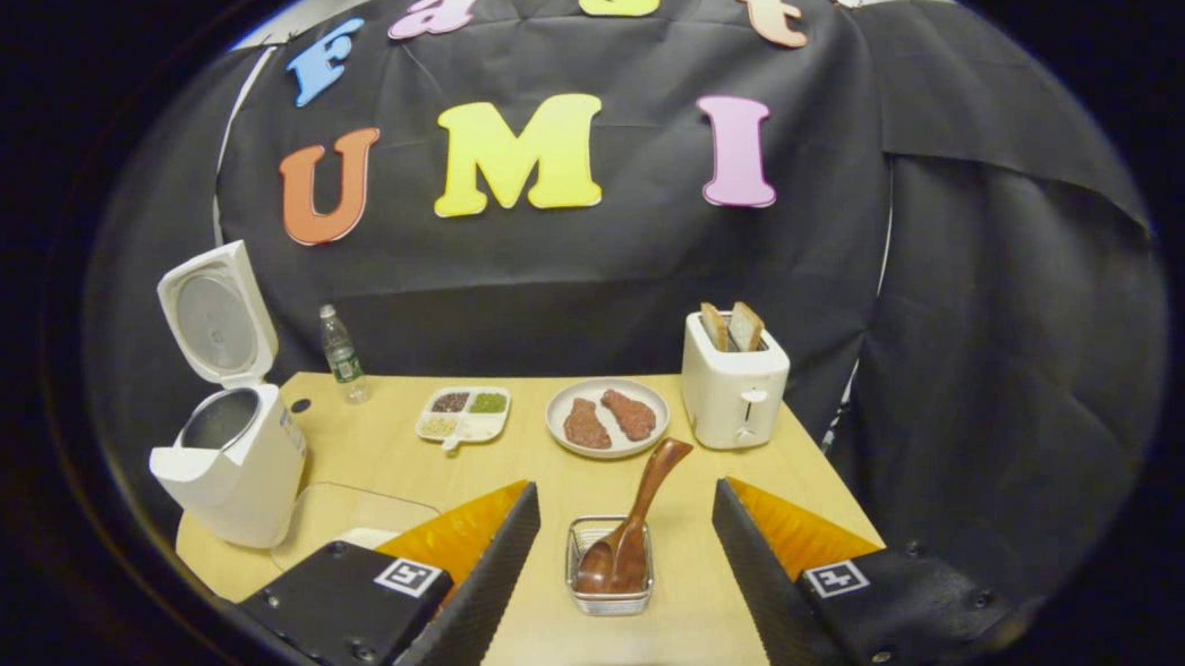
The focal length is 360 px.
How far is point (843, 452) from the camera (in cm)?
97.0
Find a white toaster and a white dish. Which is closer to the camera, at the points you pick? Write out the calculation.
White toaster: pixel (731, 380), depth ≈ 46.1 cm
White dish: pixel (590, 387), depth ≈ 66.4 cm
Depths: 46.1 < 66.4
Answer: white toaster
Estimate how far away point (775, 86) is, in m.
0.612
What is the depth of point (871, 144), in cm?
66.3
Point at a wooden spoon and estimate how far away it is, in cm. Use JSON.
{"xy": [615, 561], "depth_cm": 25.9}
